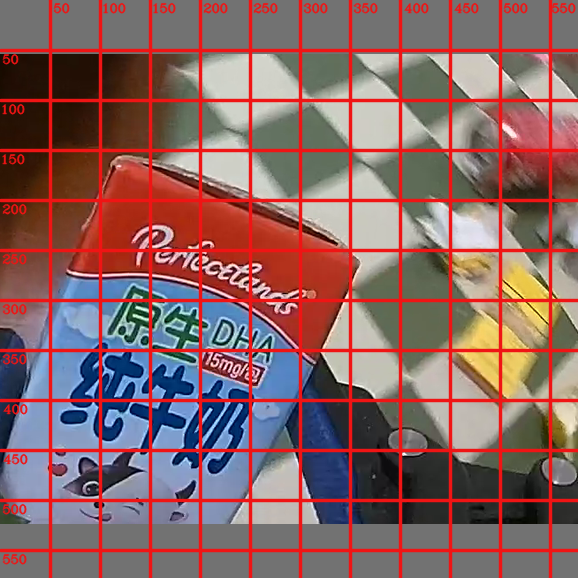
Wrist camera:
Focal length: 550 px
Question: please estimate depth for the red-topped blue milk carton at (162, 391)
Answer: 9.0 cm

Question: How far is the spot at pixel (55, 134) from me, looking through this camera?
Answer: 86.6 cm

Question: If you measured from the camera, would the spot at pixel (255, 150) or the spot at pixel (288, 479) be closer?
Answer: The spot at pixel (288, 479)

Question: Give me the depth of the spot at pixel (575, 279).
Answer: 44.0 cm

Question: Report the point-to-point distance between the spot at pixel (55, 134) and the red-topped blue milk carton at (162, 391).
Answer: 91.5 cm

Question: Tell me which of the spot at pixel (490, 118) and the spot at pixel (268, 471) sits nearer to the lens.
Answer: The spot at pixel (268, 471)

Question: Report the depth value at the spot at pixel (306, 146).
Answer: 42.7 cm

